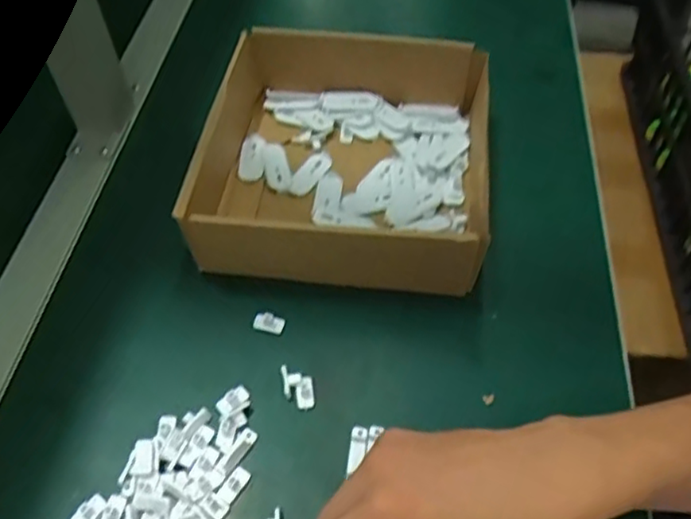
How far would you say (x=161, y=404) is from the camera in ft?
1.386

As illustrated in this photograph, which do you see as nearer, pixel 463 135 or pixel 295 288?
pixel 295 288

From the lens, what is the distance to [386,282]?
44.0 centimetres

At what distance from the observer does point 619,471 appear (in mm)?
306

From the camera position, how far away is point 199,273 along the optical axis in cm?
45.9

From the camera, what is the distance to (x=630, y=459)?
309mm

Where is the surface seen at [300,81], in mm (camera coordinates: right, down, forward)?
(-39, -157, 563)

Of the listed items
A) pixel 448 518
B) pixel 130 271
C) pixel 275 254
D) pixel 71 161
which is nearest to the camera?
pixel 448 518

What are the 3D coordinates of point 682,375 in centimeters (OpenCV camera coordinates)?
(35.1, 12.0, 66.5)

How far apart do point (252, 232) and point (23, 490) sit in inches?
8.40

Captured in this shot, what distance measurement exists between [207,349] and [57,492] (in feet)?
0.408

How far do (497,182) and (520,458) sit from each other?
0.822ft

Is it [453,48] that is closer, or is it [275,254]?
[275,254]

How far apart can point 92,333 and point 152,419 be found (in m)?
0.083

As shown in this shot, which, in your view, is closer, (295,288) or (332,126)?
(295,288)

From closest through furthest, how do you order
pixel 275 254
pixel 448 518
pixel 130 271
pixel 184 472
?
pixel 448 518 → pixel 184 472 → pixel 275 254 → pixel 130 271

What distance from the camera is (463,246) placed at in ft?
1.315

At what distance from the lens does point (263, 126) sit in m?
0.563

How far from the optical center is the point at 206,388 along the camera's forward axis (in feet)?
1.382

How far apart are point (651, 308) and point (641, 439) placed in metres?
0.433

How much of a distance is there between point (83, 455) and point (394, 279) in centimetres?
23.2

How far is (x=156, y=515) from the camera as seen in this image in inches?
13.88

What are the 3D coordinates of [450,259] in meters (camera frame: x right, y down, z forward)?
(0.068, 0.000, 0.414)
